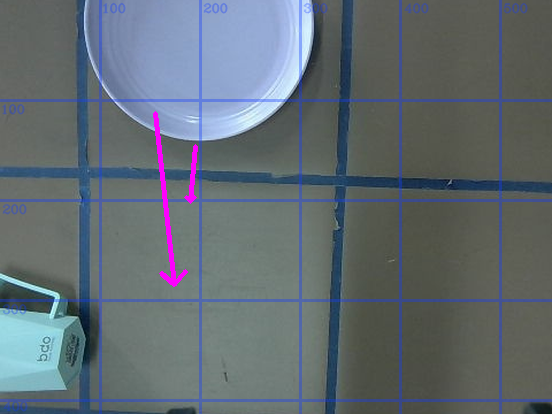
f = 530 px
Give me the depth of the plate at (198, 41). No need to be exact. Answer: approx. 50 centimetres
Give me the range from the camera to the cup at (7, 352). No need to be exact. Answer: approx. 46 centimetres
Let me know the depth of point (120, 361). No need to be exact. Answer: approx. 53 centimetres
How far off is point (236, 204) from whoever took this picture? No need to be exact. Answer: approx. 51 centimetres
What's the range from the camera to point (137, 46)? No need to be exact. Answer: approx. 50 centimetres
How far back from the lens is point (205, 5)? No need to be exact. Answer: approx. 50 centimetres
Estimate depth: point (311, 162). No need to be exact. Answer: approx. 50 centimetres
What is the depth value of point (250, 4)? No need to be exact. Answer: approx. 49 centimetres
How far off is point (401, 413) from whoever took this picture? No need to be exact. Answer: approx. 51 centimetres
